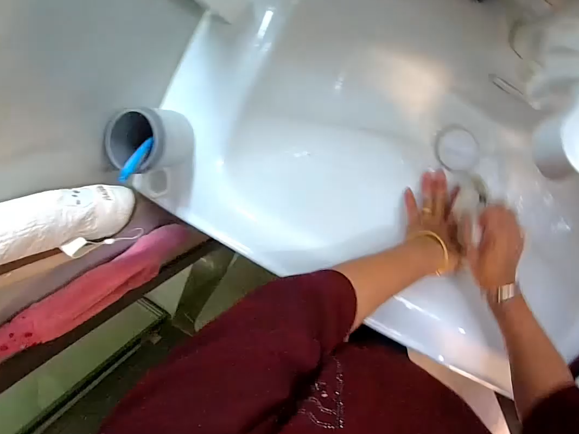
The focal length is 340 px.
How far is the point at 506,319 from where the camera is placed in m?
0.346

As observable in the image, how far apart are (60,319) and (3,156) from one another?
247 mm

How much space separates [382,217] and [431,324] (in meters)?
0.175

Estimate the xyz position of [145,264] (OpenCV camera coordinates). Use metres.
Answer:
(-0.256, 0.084, 0.555)

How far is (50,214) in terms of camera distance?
251mm

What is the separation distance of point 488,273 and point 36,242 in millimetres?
510

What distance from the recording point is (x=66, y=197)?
0.897ft

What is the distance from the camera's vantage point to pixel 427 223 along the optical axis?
18.48 inches

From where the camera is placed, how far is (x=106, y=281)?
18.12 inches

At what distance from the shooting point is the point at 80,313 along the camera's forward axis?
0.413 m

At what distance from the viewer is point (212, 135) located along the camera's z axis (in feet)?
1.418

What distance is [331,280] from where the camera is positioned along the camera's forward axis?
0.302 metres

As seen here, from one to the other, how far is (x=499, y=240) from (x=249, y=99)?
1.221ft

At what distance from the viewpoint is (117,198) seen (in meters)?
0.336

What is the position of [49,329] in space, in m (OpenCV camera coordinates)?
(-0.328, 0.152, 0.350)

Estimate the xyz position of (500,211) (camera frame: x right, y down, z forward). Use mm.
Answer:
(272, -8, 371)

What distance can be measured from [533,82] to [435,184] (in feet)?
0.982

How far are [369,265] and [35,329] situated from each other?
431 millimetres
